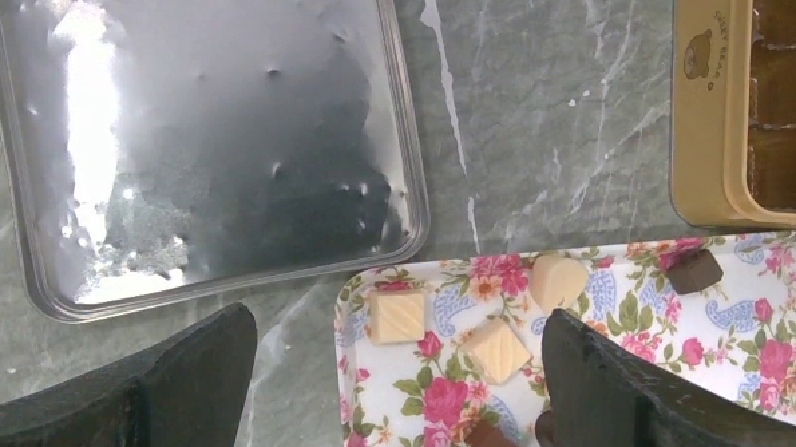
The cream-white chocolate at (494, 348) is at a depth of 29.5 centimetres.
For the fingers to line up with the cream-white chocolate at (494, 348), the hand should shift 4.3 centimetres right.
